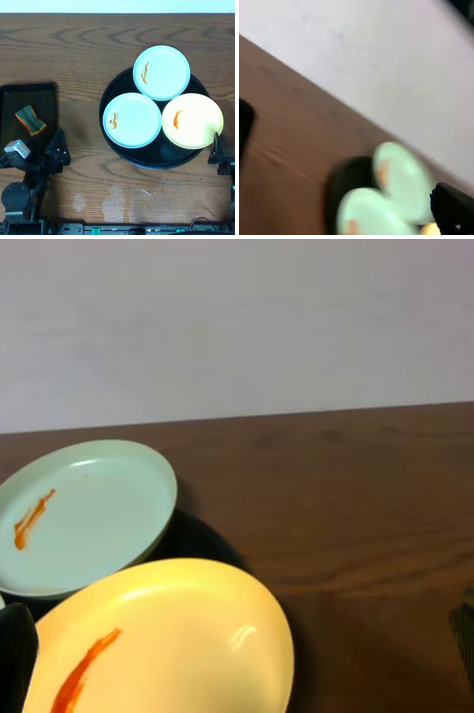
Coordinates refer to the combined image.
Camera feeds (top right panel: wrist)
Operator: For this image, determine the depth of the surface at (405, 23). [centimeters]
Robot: 53.8 centimeters
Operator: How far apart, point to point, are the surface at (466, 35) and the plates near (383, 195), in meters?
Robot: 0.468 meters
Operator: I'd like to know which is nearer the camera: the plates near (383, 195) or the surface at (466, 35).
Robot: The plates near (383, 195)
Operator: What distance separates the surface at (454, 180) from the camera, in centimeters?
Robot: 89.4 centimeters
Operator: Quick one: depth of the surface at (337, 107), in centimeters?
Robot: 60.1 centimeters
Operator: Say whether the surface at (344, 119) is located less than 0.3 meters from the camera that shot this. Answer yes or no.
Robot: No
